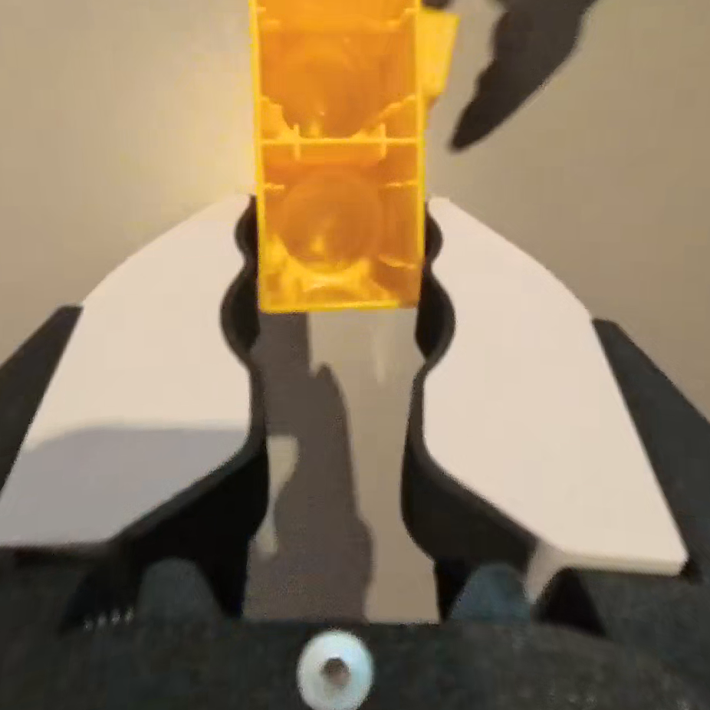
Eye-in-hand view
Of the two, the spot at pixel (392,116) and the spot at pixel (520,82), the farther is the spot at pixel (520,82).
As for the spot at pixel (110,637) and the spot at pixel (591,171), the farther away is the spot at pixel (591,171).
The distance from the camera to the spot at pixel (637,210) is 32.3cm.
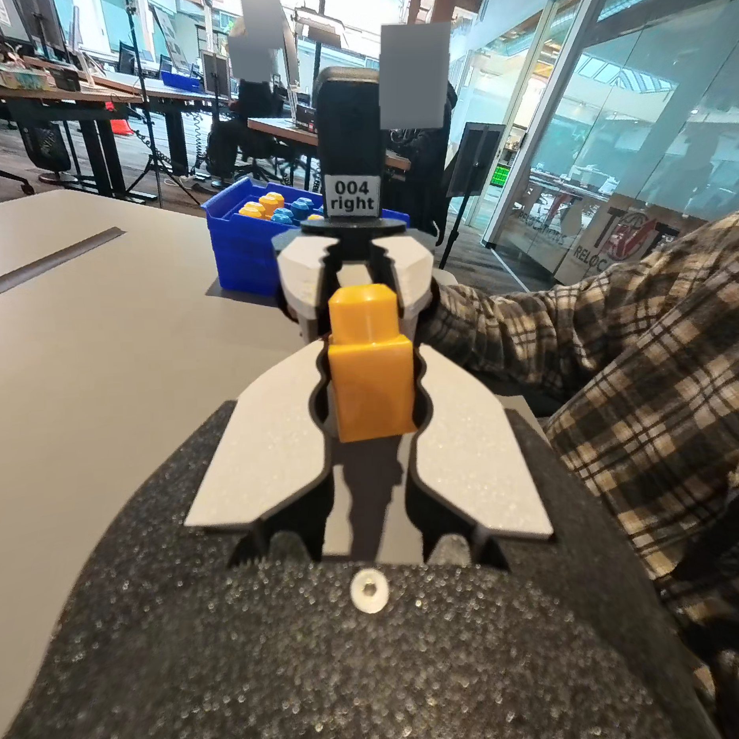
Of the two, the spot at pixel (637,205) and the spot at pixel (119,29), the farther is the spot at pixel (119,29).
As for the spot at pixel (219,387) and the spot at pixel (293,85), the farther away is the spot at pixel (293,85).
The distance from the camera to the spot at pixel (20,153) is 297.2cm.
